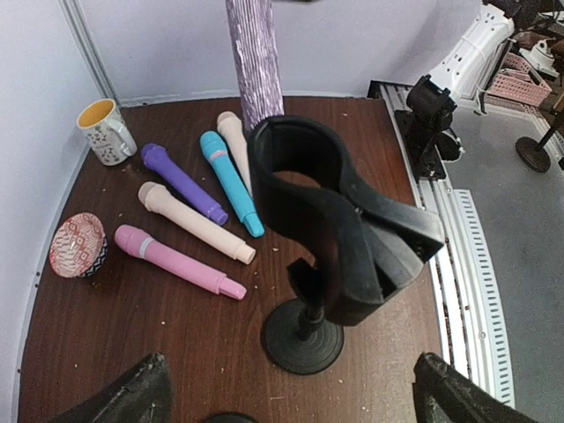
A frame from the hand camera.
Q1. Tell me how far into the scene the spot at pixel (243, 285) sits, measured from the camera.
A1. Approximately 16.9 inches.

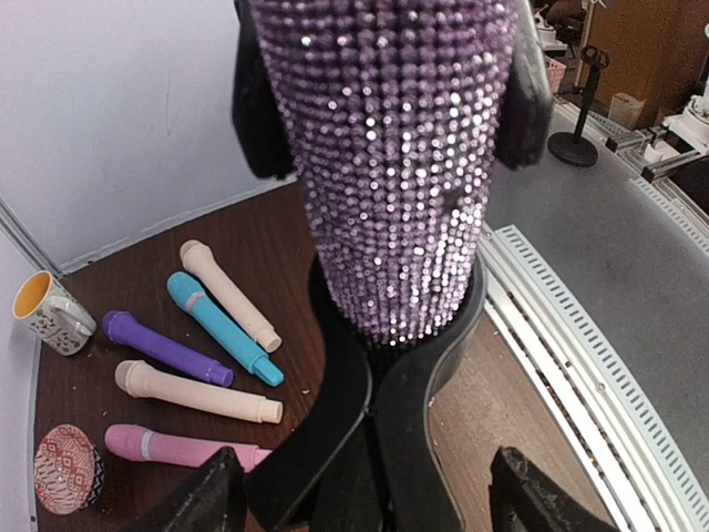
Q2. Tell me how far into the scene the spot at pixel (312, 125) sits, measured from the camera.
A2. Approximately 2.0 inches.

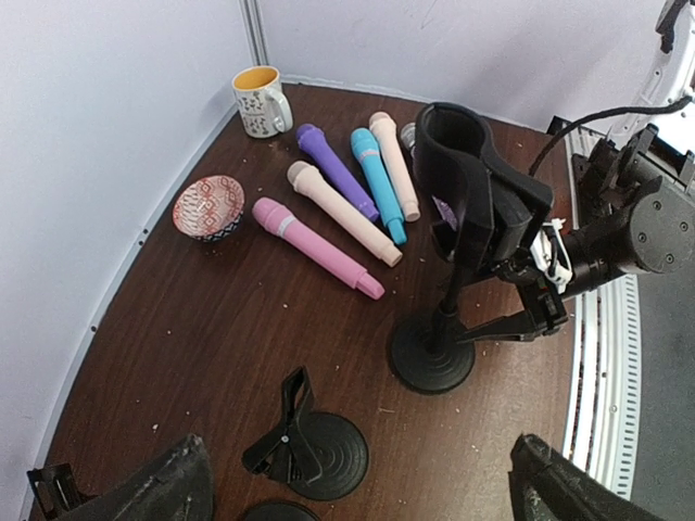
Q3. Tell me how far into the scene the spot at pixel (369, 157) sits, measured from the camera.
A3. Approximately 23.1 inches.

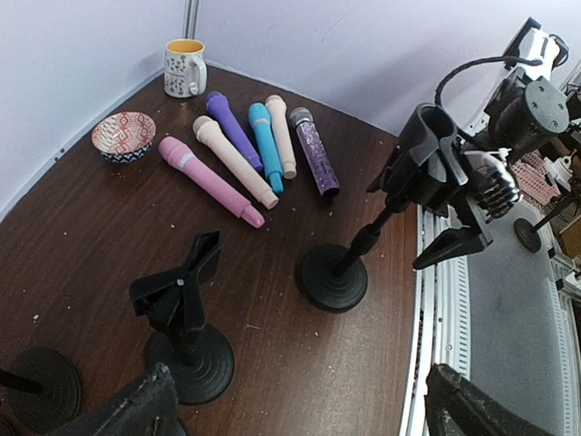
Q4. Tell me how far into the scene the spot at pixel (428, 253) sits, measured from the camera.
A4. Approximately 12.3 inches.

